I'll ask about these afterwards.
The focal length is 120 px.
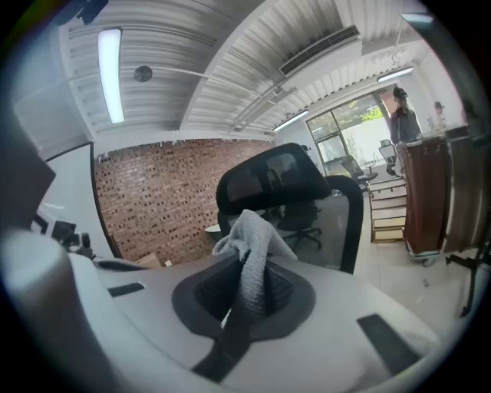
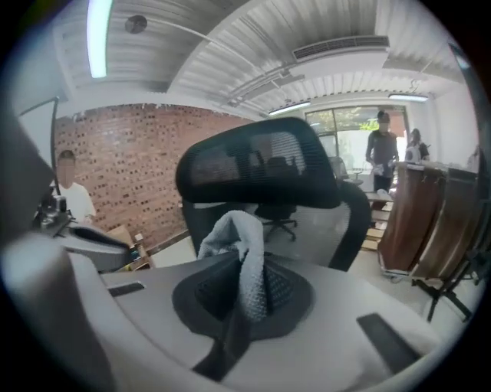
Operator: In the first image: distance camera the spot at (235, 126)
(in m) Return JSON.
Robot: {"value_m": 2.50}
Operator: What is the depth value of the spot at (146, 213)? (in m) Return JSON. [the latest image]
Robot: {"value_m": 1.38}
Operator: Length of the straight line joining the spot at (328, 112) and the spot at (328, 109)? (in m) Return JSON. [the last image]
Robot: {"value_m": 0.10}
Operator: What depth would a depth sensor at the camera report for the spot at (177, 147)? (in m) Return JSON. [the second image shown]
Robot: {"value_m": 1.67}
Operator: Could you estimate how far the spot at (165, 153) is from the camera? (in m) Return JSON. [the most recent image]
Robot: {"value_m": 1.54}
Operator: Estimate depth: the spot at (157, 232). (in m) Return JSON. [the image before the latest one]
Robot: {"value_m": 1.46}
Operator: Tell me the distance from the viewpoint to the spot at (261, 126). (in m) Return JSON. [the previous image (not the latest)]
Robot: {"value_m": 3.09}
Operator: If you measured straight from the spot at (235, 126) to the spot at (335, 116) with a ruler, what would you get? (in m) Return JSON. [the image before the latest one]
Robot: {"value_m": 2.96}
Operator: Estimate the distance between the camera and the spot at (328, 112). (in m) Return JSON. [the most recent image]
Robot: {"value_m": 2.57}
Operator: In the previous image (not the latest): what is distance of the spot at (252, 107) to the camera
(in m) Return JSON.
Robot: {"value_m": 2.14}
